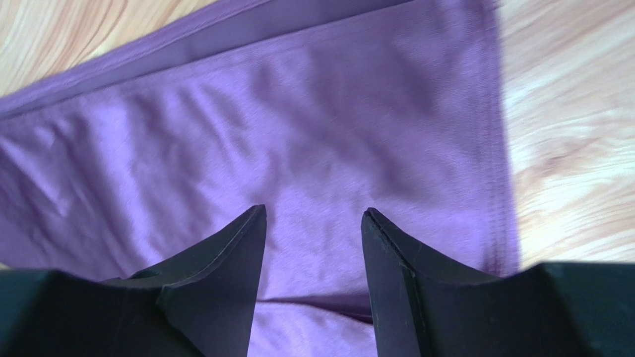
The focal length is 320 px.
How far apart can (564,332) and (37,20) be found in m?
0.237

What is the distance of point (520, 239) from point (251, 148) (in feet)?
0.456

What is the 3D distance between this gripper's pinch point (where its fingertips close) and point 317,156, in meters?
0.029

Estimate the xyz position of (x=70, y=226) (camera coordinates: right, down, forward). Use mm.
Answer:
(-183, 37, 237)

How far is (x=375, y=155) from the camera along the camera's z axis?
151 mm

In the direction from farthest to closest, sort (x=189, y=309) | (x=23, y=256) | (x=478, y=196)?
(x=23, y=256) > (x=478, y=196) > (x=189, y=309)

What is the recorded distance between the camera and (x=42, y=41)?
17.1 centimetres

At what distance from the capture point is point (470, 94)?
0.129m

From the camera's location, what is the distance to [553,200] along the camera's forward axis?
0.455 feet

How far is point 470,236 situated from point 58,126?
0.804ft

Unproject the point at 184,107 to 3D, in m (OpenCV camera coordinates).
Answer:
(-0.067, -0.036, 0.166)

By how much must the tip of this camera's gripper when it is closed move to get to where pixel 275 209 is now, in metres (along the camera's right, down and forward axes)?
(-0.021, 0.001, 0.031)

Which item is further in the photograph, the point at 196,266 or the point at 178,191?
the point at 178,191

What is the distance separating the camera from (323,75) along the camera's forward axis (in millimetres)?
140

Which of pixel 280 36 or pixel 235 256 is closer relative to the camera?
pixel 235 256

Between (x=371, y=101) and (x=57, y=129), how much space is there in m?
0.192

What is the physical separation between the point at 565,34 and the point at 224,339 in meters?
0.150

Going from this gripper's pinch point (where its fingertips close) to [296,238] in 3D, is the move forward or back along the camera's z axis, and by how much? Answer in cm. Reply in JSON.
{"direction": "forward", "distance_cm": 3.6}

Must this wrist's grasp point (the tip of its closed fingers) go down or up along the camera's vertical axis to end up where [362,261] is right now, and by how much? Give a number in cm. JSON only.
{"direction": "down", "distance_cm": 3.0}

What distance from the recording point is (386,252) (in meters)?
0.094

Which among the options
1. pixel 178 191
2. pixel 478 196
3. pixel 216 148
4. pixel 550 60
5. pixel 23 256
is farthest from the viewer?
pixel 23 256

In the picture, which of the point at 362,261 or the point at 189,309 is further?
the point at 362,261

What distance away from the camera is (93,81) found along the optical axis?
0.174m

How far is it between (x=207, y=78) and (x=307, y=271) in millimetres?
123

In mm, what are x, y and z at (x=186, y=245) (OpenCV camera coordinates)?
(-85, 45, 213)

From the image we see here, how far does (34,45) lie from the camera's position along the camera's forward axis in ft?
0.567

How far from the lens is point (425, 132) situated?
0.459 ft
